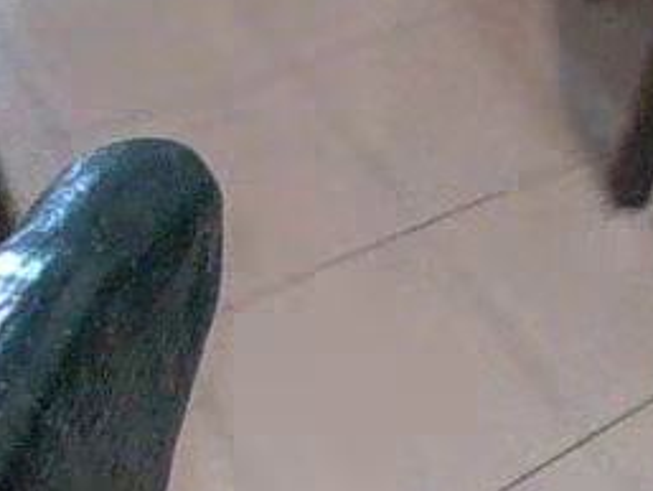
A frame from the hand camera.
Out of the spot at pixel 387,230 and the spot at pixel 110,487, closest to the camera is the spot at pixel 110,487.
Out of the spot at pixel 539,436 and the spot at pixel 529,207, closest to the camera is the spot at pixel 539,436.
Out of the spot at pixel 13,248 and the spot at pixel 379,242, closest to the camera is the spot at pixel 13,248.
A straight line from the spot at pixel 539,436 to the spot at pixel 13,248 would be 85.9 centimeters long.
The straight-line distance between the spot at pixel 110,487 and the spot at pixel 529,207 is 99.9 centimeters.
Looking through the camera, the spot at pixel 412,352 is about 94.1 centimeters away.
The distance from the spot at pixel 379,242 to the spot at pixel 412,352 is 12.4 centimeters.
